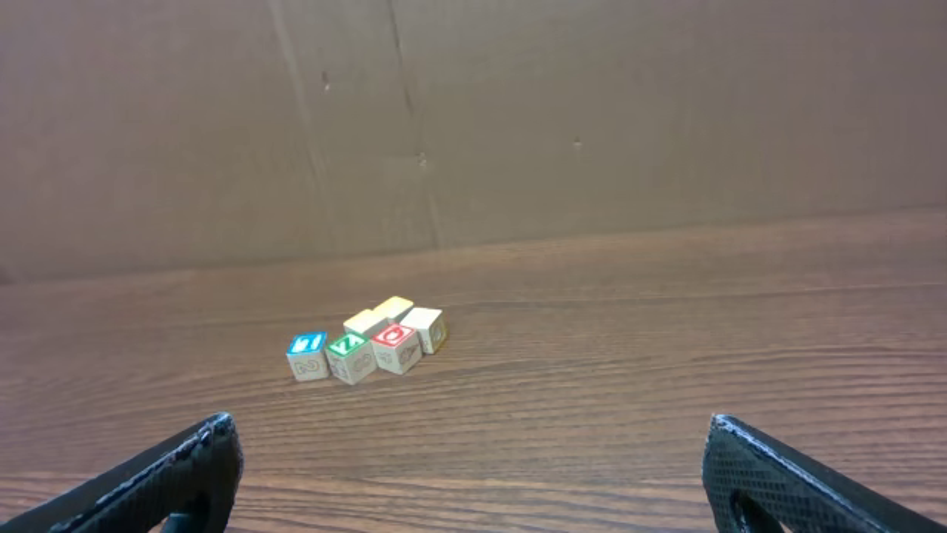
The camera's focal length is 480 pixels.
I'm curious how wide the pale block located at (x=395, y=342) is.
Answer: 4.2 centimetres
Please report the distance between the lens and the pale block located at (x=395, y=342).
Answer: 41.0 centimetres
